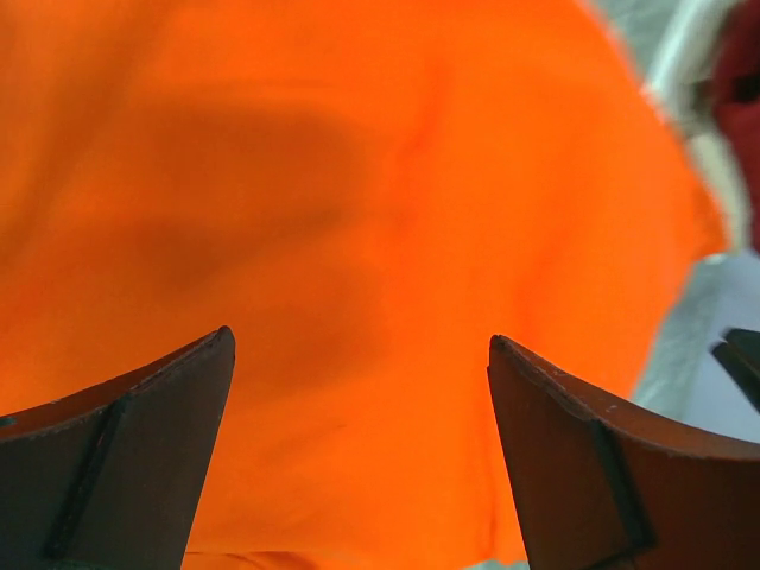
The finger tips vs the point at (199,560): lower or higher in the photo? In the photo, the finger tips appear higher than the point at (199,560).
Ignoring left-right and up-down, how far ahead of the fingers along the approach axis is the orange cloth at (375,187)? 11.8cm ahead.
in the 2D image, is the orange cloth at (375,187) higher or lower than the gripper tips In the 2D image, the orange cloth at (375,187) appears higher than the gripper tips.
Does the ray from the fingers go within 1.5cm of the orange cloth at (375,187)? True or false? False.
